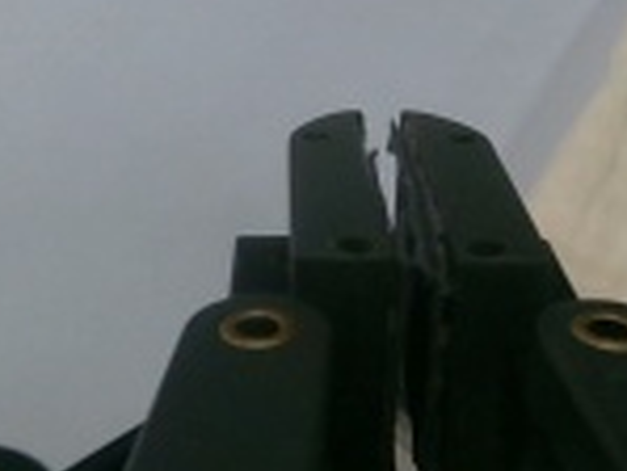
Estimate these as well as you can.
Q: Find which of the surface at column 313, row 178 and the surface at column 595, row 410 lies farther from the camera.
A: the surface at column 313, row 178
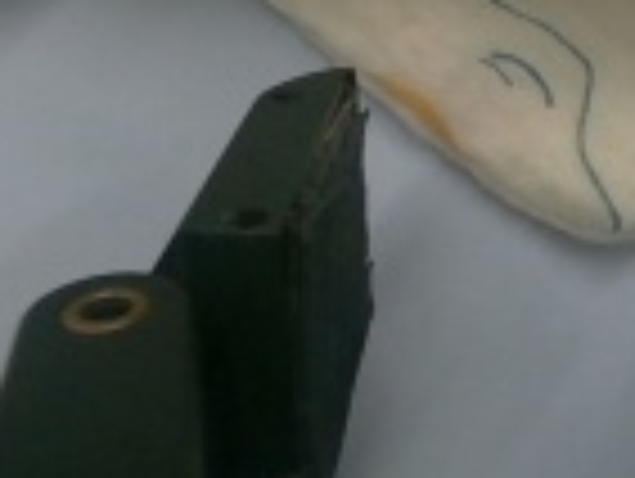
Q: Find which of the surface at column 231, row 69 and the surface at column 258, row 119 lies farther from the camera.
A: the surface at column 231, row 69
